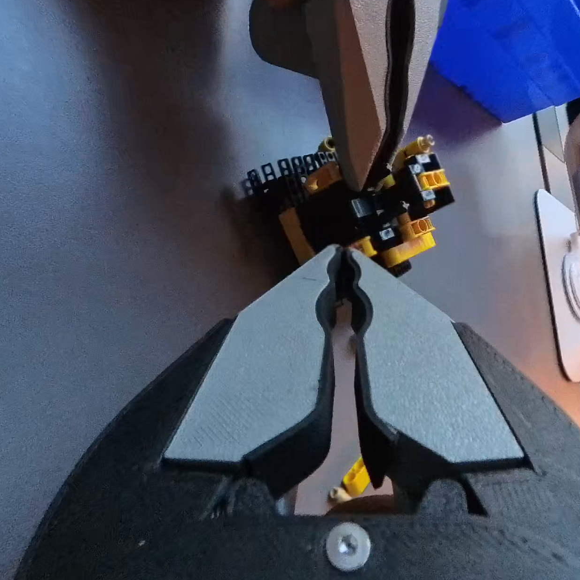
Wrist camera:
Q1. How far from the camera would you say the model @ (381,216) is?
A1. 15.2 centimeters

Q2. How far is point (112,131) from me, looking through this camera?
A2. 14.9 centimeters

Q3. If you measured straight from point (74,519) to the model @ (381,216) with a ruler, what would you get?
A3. 13.1 centimeters

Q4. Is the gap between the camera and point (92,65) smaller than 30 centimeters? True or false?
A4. True

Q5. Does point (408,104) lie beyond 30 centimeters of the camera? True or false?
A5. False

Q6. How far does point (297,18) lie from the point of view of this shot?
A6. 13.1 centimeters

